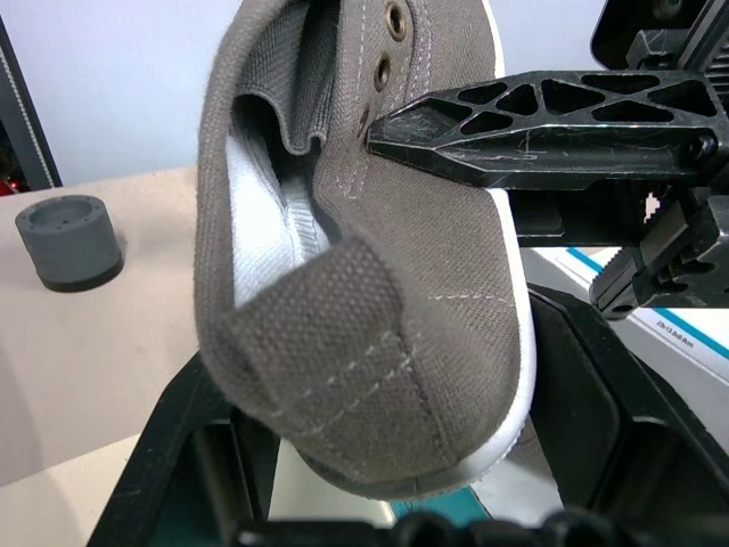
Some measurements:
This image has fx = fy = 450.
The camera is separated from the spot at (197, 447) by 0.062 m.
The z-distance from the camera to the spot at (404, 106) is 0.100 m.
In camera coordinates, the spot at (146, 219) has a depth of 0.455 m.
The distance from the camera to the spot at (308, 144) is 0.088 m.
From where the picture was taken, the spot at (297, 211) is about 0.088 m away.
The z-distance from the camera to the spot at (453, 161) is 0.088 m.
